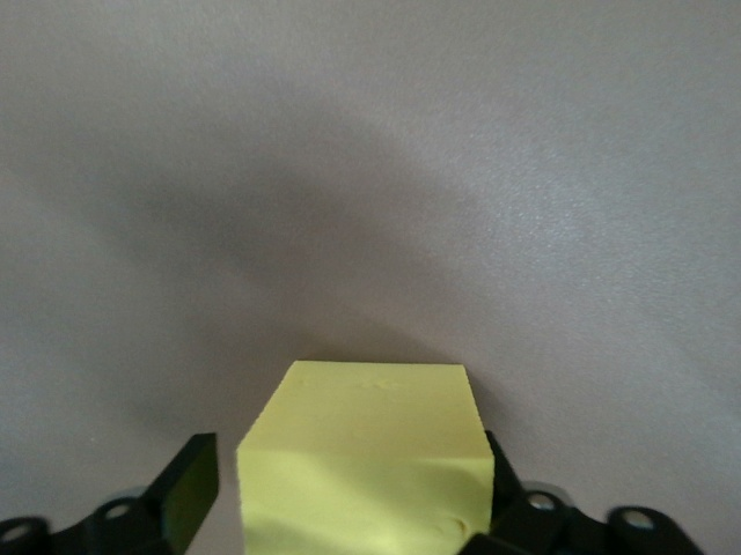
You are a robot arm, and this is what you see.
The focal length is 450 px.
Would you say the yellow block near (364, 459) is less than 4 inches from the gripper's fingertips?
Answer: yes
